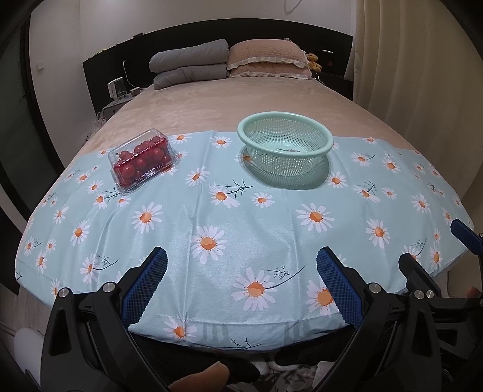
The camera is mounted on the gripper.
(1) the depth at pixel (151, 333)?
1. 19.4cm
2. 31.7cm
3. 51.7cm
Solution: 1. 19.4cm
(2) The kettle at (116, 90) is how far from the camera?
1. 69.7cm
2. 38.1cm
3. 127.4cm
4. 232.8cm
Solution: 3. 127.4cm
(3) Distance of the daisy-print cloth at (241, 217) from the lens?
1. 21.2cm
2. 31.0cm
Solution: 2. 31.0cm
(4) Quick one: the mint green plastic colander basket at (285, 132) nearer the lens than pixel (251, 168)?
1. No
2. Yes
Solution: 1. No
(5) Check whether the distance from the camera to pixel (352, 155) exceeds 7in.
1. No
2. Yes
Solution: 2. Yes
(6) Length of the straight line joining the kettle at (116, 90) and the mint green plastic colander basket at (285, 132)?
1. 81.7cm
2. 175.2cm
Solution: 2. 175.2cm
